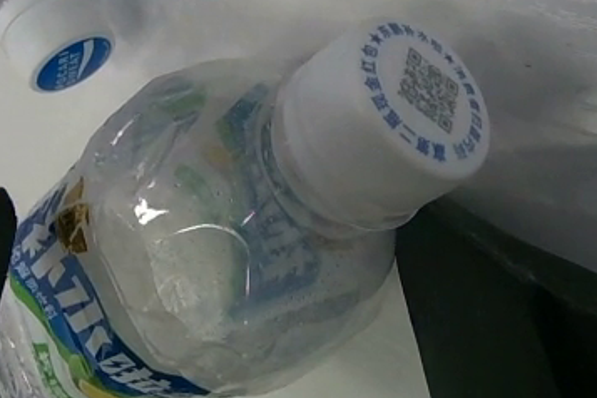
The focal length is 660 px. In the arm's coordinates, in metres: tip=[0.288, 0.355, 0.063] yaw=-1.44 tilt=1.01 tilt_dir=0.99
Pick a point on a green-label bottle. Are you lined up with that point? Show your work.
Green-label bottle: at (173, 295)
Going straight down, the gripper lands at: (202, 198)
Error right in the image ≈ 0.024 m, after correcting for the viewing angle (in raw pixels, the point is left of the landing spot)
Error up in the image ≈ -0.004 m
Image right, in the arm's axes = (cos(yaw), sin(yaw)) = (cos(-1.44), sin(-1.44)) = (0.130, -0.991)
Image up, in the arm's axes = (-sin(yaw), cos(yaw)) = (0.991, 0.130)
Move = error right * image right + error up * image up = 0.024 * (0.130, -0.991) + (-0.004) * (0.991, 0.130) = (-0.001, -0.024) m
New position = tip + move = (0.288, 0.355) + (-0.001, -0.024) = (0.287, 0.331) m
Distance to move = sqrt((-0.001)^2 + (-0.024)^2) = 0.024 m
Lined up (within 0.02 m)? 0.024 >= 0.02, so no
